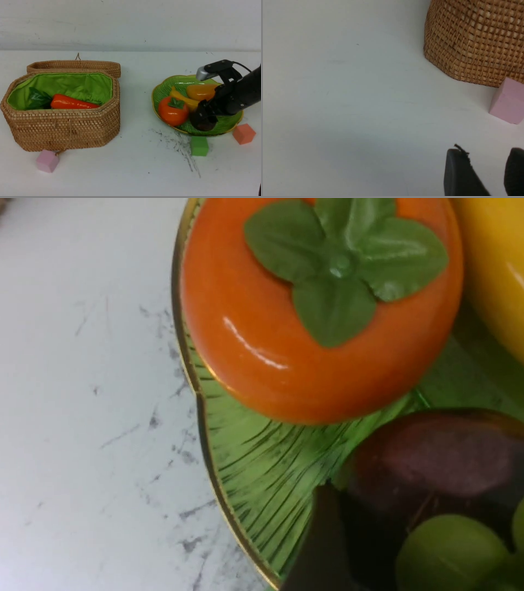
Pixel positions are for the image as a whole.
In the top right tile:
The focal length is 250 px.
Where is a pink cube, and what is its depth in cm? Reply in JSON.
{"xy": [511, 100], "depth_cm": 27.5}
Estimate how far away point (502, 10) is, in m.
0.267
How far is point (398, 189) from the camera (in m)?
0.214
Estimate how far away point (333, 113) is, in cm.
25.9
